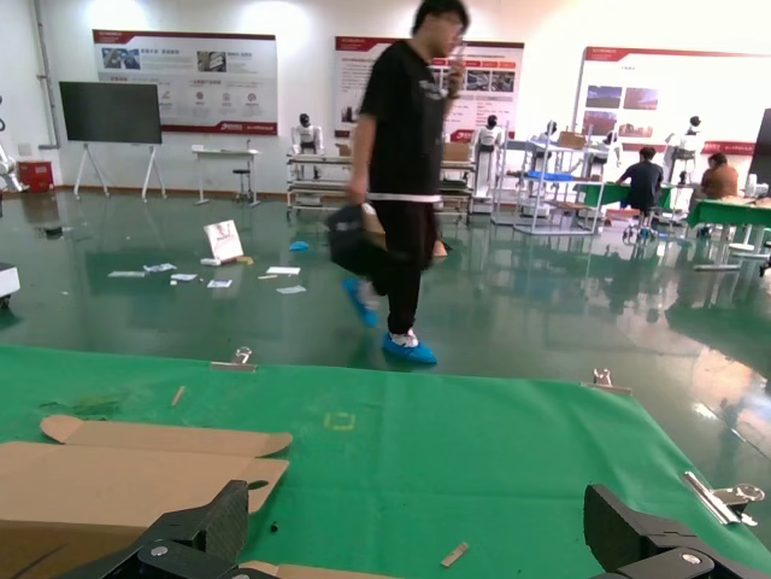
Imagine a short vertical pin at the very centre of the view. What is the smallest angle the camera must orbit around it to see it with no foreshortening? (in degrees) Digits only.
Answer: 16
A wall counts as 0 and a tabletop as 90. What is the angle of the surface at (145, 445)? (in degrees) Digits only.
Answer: 86
